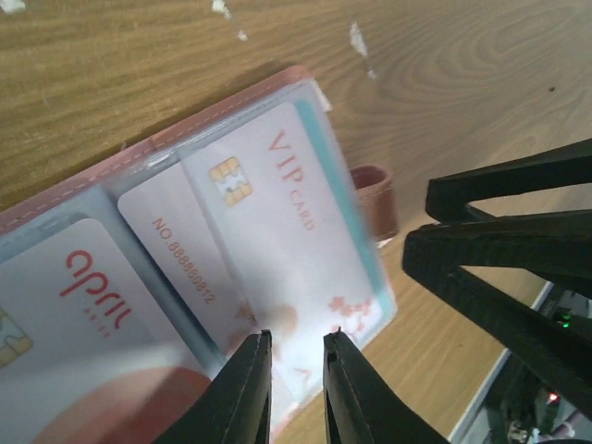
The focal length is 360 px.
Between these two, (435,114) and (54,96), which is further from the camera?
(435,114)

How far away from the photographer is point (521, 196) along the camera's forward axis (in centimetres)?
25.4

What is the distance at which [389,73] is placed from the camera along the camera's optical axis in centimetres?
15.3

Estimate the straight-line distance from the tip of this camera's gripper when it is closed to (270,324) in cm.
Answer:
1.6

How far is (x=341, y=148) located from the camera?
138 millimetres

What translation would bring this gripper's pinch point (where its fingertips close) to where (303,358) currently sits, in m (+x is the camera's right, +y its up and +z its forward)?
(0.002, -0.009, 0.023)

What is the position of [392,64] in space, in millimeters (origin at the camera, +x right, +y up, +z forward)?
(42, 69, 153)

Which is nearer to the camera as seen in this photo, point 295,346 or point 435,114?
point 295,346

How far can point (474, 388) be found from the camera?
0.228 m

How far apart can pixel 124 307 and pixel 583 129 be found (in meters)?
0.413

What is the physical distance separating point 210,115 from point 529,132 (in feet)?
0.808

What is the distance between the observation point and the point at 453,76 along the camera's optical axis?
0.607ft

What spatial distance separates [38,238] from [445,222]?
13.2 centimetres

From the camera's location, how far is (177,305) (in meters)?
0.092

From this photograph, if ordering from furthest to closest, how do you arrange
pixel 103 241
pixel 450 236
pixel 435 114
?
pixel 435 114, pixel 450 236, pixel 103 241

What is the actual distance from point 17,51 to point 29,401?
2.82 inches

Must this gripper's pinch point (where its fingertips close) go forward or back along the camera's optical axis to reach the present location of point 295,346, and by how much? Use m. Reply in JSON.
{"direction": "forward", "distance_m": 0.020}

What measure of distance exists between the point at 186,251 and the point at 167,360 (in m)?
0.027

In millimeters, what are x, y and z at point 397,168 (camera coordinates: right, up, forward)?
(45, 25, 160)

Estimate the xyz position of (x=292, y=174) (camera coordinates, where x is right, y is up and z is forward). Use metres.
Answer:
(-0.001, 0.015, 0.105)

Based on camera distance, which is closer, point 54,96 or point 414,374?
point 54,96

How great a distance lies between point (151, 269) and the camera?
8.7cm

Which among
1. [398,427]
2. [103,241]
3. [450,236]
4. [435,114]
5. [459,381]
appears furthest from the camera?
[459,381]

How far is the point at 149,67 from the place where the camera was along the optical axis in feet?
0.302

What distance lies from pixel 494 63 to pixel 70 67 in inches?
8.76

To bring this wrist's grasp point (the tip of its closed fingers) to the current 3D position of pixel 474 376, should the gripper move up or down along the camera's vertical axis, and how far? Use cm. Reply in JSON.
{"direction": "down", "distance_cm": 6.1}

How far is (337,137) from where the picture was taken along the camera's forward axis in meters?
0.136
